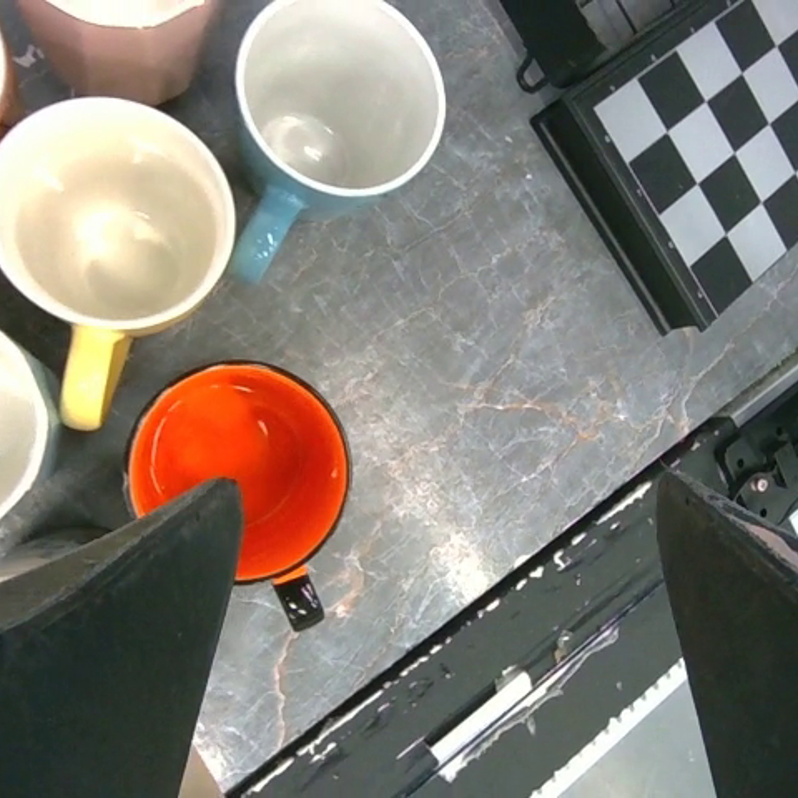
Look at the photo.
Which way, rightward or leftward in the camera's view, must the yellow handle at [98, 353] be slid to knock into the orange cup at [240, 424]?
(1) rightward
(2) leftward
(1)
From the viewpoint of someone facing the lens, which side is the light blue handle at [280, 206] on when compared to the yellow handle at [98, 353], left or right?
(1) right
(2) left
(2)
After mirroring the image left-to-right, is the orange cup on the right or left side?
(1) left
(2) right
(2)
Sweeping left in the camera image, does the gripper travel away from or toward the light blue handle at [280, 206]?
(1) toward
(2) away from
(1)
